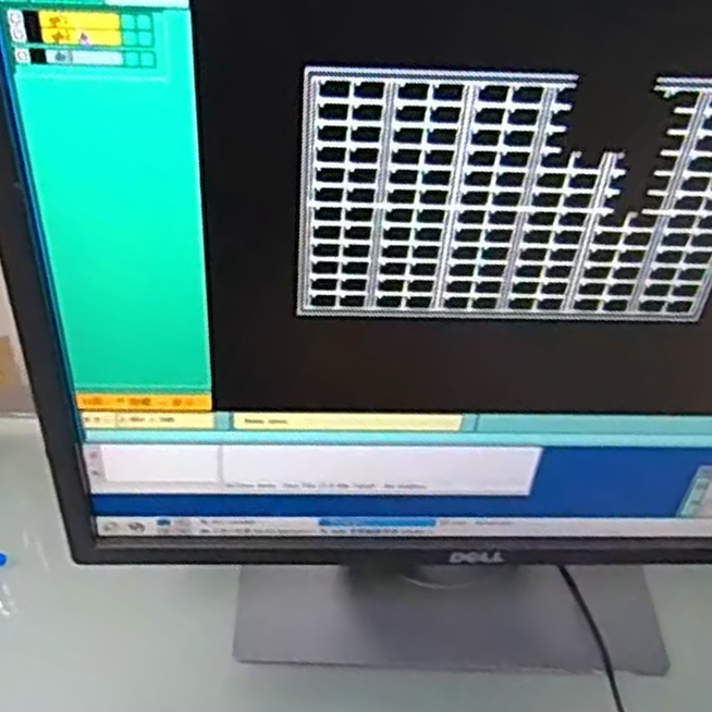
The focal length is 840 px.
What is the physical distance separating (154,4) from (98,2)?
0.017 m

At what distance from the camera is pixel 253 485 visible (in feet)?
1.266

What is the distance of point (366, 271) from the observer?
32.1 centimetres

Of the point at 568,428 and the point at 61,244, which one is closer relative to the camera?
the point at 61,244

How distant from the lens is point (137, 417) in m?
0.357

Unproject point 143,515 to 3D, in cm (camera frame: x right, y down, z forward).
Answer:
(-10.2, 7.8, 39.3)

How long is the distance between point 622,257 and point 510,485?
123 mm

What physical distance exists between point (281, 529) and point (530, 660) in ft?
0.554

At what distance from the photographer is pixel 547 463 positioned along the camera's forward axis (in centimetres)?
38.9

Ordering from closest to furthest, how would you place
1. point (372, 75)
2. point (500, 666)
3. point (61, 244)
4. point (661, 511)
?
point (372, 75), point (61, 244), point (661, 511), point (500, 666)

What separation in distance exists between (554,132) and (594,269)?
0.195 feet

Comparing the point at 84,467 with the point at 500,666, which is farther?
the point at 500,666

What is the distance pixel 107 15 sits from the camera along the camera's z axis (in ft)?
0.860

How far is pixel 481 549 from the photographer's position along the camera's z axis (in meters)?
0.415

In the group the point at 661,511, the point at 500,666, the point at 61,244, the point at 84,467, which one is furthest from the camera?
the point at 500,666

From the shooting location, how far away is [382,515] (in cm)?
40.3

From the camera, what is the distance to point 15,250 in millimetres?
305

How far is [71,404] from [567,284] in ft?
0.678

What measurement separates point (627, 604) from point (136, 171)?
0.371m

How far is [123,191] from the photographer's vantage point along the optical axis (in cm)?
29.8

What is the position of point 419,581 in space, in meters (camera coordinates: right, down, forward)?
(0.037, 0.135, 0.487)

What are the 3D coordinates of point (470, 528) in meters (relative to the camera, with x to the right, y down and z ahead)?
(0.056, 0.087, 0.410)
